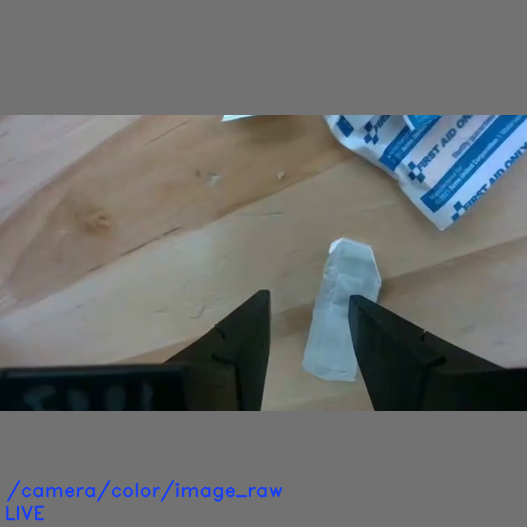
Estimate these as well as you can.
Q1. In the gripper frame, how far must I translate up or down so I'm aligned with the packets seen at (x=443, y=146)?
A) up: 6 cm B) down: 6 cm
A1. A

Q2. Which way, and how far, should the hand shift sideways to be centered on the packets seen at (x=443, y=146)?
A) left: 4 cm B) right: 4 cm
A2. B

